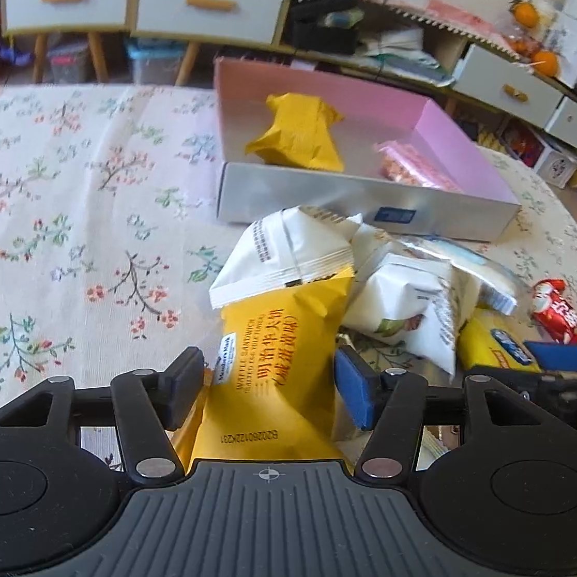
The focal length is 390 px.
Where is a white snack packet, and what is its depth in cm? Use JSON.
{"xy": [285, 248], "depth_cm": 19.2}
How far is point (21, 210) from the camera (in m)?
0.227
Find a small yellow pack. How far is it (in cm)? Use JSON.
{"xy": [299, 139], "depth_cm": 27.7}
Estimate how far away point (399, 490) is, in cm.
5.5
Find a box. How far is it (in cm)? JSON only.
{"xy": [253, 190], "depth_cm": 23.6}
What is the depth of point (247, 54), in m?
0.955
